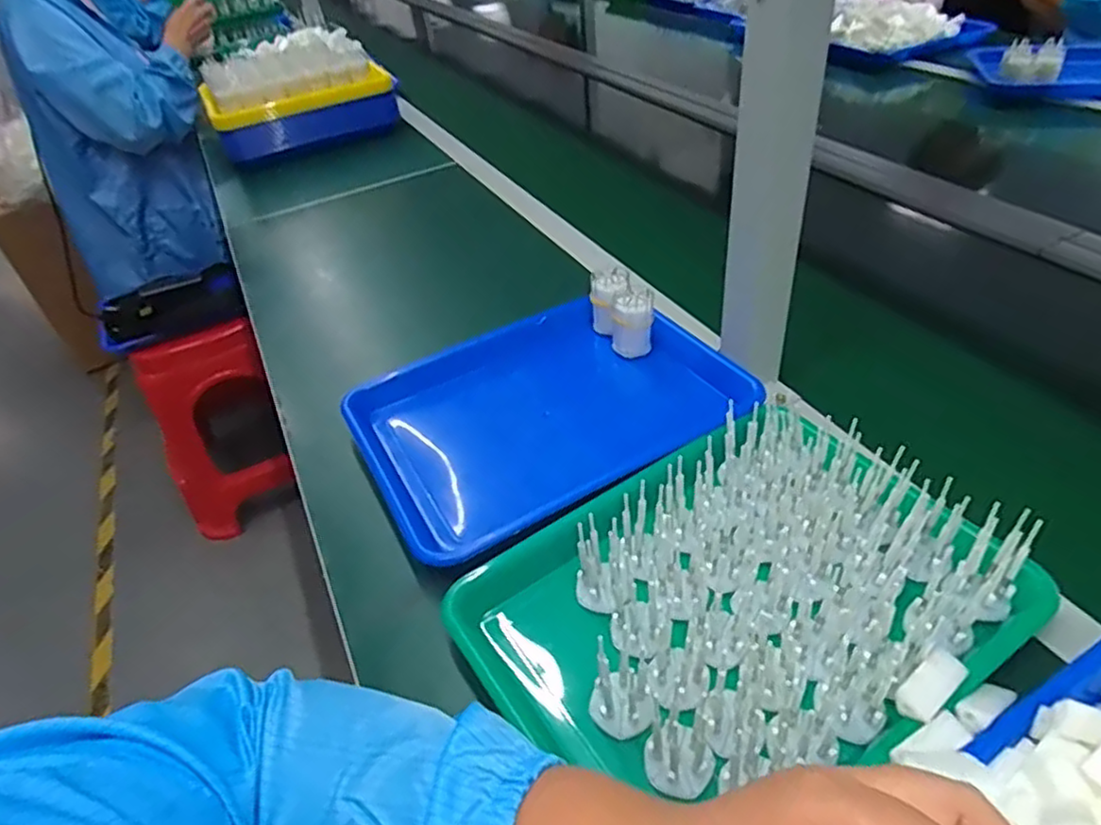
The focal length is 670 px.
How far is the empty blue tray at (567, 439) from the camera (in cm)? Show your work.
Edge pixels: (408, 552), (756, 379)
Real span ≈ 36.8 cm
Span in pixels = sqrt((756 - 408)^2 + (552 - 379)^2) = 389 px
Distance = focal length * real span / span in pixels = 670 * 36.8 / 389 = 63.4 cm
